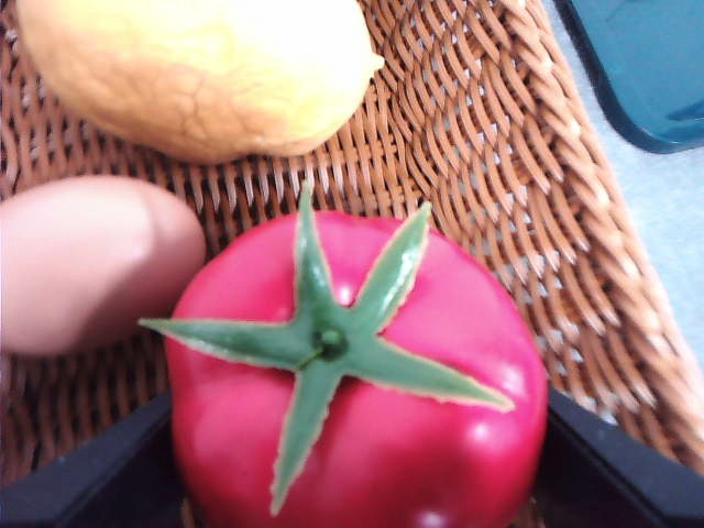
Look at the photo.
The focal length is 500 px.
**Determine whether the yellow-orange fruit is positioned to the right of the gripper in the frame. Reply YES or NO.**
NO

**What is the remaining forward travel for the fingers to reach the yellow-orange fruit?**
2.7 cm

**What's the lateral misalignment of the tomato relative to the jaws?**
right 1.2 cm

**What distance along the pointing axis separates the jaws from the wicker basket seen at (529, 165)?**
3.8 cm

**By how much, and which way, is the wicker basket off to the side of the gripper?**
right 4.7 cm

